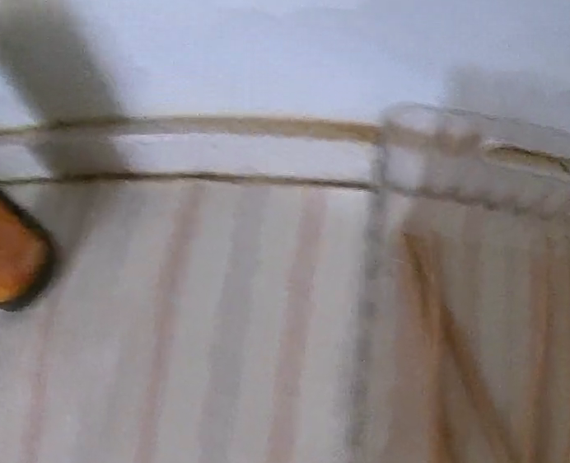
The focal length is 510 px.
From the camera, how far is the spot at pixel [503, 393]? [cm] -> 25.7 cm
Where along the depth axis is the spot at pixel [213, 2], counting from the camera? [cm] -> 23.1 cm
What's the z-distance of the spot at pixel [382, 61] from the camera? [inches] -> 9.9 in
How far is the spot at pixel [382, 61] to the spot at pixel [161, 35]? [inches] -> 4.6 in
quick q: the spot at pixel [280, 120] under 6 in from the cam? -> no
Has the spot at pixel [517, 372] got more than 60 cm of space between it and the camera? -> no
